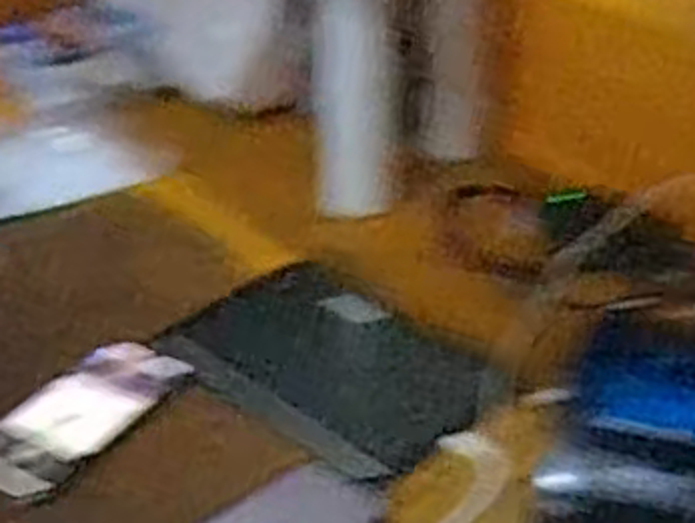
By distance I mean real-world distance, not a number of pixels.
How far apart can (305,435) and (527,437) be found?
0.507 feet

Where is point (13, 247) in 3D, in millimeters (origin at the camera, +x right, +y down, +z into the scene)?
(-305, -12, 1072)

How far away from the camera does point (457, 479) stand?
78.7 cm

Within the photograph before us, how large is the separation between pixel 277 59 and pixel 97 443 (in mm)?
527

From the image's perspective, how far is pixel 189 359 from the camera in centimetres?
92.1

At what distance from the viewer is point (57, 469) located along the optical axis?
804mm

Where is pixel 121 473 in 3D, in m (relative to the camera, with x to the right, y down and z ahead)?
(-0.154, 0.144, 0.795)

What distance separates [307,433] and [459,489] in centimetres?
12.1

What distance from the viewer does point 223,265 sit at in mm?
1106

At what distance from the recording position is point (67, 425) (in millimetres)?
815

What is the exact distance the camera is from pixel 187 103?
1.223 meters

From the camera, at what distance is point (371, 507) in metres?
0.771

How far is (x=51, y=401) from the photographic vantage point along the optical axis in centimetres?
84.4

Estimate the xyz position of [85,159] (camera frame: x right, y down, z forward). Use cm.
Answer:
(-24.6, -9.5, 110.5)

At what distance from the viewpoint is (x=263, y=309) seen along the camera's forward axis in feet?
3.184
